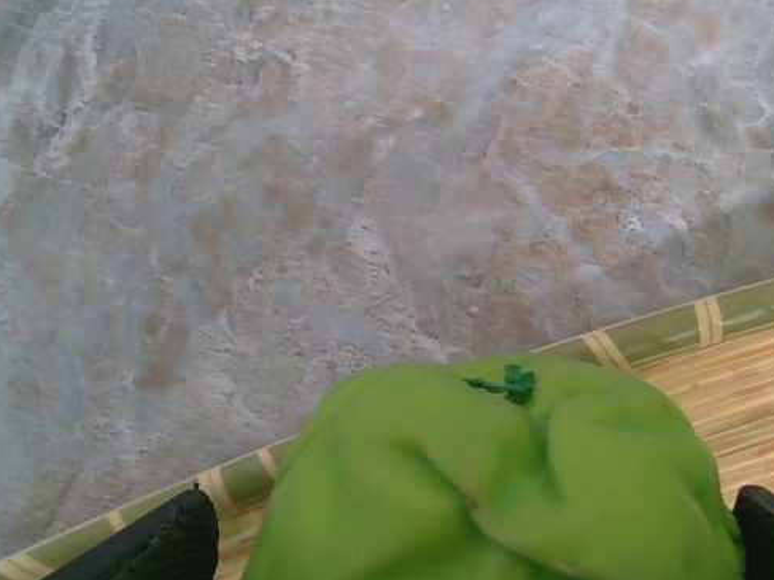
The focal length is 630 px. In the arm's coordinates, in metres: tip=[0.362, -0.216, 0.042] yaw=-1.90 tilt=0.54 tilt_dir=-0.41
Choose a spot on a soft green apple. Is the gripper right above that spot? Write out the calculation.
Soft green apple: at (498, 544)
Spot straight below the gripper: (472, 522)
Error right in the image ≈ 0.001 m
Error up in the image ≈ 0.009 m, ignoring height (the point only appears below the landing spot because of the viewpoint)
Image right, in the arm's axes = (cos(yaw), sin(yaw)) = (cos(-1.90), sin(-1.90)) = (-0.323, -0.946)
Image up, in the arm's axes = (-sin(yaw), cos(yaw)) = (0.946, -0.323)
Move = error right × image right + error up × image up = 0.001 × (-0.323, -0.946) + 0.009 × (0.946, -0.323) = (0.008, -0.004) m
New position = tip + move = (0.362, -0.216) + (0.008, -0.004) = (0.370, -0.220) m
Length of the move = √(0.008² + (-0.004)²) = 0.009 m
Lined up (within 0.02 m)? 0.009 < 0.02, so yes
